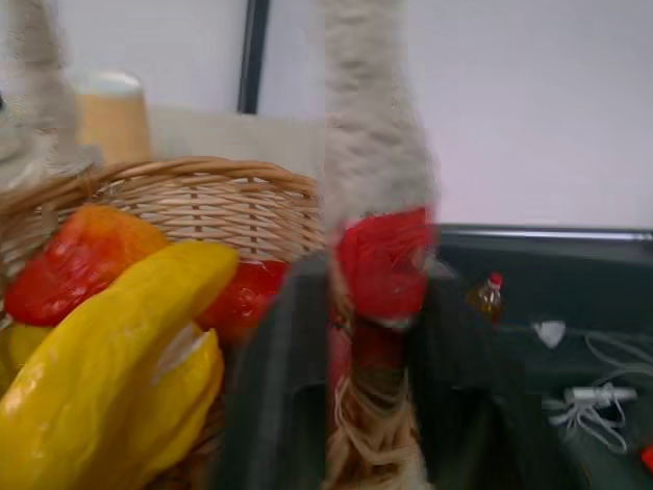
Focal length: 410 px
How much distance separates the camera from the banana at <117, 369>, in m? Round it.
0.13
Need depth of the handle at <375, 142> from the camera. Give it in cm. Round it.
7
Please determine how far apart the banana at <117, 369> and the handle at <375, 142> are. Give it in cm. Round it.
12
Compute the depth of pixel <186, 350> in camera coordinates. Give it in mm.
180
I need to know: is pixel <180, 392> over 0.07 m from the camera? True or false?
True
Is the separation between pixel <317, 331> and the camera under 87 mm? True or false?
True
